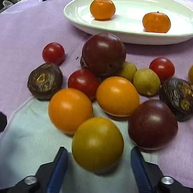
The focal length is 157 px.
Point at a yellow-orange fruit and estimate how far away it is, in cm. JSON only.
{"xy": [97, 144], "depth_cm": 10.1}
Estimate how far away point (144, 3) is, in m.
0.296
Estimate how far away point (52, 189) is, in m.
0.076
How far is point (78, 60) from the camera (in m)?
0.198
